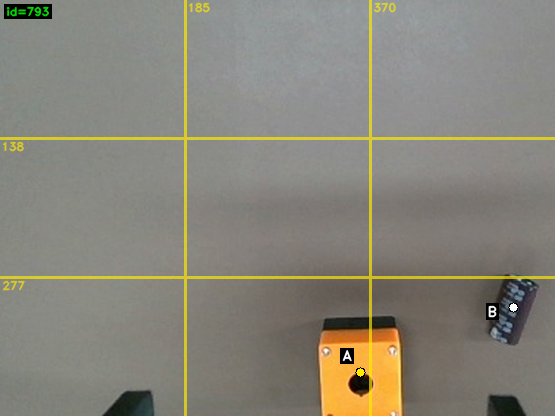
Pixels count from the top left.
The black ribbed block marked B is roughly 3.2 cm across.
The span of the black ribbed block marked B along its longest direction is 6.7 cm.
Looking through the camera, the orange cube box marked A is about 50.4 cm away.
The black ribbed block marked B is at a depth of 53.4 cm.
